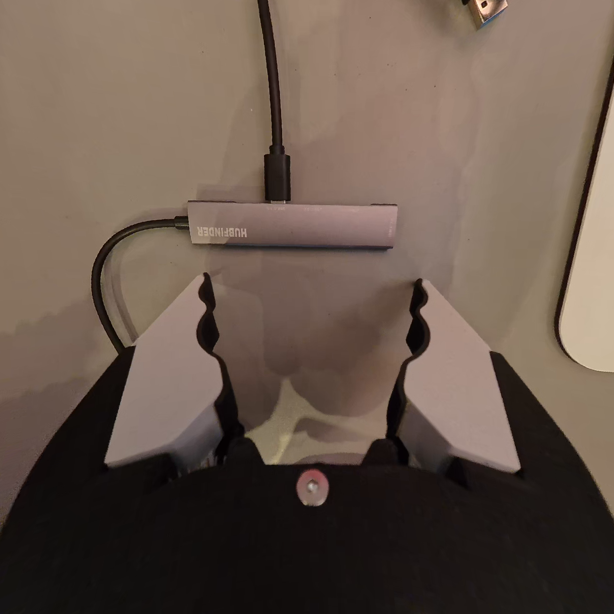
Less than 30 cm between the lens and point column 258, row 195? Yes
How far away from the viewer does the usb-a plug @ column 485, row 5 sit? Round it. Approx. 12 cm
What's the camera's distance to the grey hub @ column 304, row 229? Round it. Approx. 14 cm
